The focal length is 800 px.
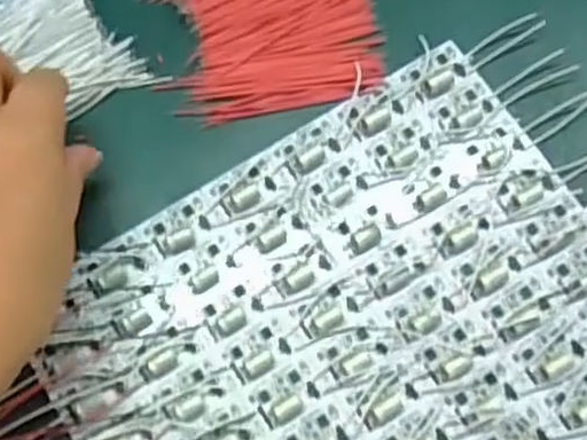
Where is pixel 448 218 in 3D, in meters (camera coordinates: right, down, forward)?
(0.068, 0.000, 0.360)

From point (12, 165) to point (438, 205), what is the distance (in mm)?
182

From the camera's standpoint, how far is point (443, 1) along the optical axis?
40.5cm

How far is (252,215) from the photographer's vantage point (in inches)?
14.17

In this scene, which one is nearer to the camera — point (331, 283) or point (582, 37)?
point (331, 283)

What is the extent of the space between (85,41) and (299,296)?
0.514 ft

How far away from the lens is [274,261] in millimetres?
353

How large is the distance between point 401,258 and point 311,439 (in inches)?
3.48

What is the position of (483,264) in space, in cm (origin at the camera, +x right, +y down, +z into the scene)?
(8.2, 2.0, 35.3)

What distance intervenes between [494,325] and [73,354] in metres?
0.18

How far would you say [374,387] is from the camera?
1.096 ft

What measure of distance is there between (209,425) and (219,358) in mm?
29

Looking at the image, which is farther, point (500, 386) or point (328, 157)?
point (328, 157)

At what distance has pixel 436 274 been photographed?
352 mm

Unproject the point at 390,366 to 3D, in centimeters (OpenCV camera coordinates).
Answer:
(4.1, 6.2, 33.8)

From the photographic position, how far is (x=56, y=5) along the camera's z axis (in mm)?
382

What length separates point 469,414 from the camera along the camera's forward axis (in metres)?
0.33

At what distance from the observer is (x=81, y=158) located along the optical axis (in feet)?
1.12

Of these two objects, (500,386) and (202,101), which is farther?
(202,101)

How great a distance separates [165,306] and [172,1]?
0.490 ft

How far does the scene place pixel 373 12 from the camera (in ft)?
1.30
